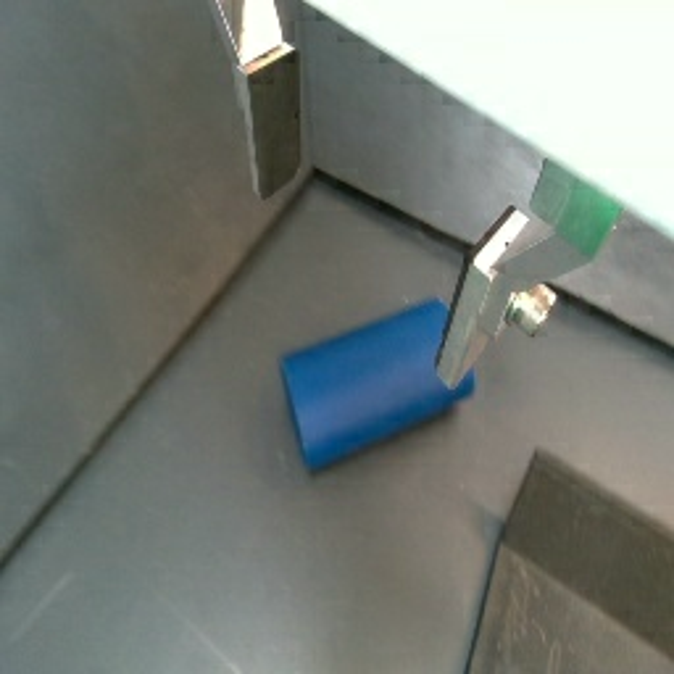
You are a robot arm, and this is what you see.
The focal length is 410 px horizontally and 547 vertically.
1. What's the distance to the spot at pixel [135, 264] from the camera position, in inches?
The z-distance from the camera to the spot at pixel [135, 264] is 9.7 inches.
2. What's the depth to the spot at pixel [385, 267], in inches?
The spot at pixel [385, 267] is at a depth of 12.0 inches.
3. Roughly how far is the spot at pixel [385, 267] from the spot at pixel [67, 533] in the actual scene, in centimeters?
The spot at pixel [385, 267] and the spot at pixel [67, 533] sit about 23.1 centimeters from each other.
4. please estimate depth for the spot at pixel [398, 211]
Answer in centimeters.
The distance between the lens and the spot at pixel [398, 211] is 33.3 centimeters.
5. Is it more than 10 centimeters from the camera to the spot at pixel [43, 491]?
Yes.
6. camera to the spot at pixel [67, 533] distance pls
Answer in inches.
Relative to the camera, the spot at pixel [67, 533] sits at a depth of 8.3 inches.
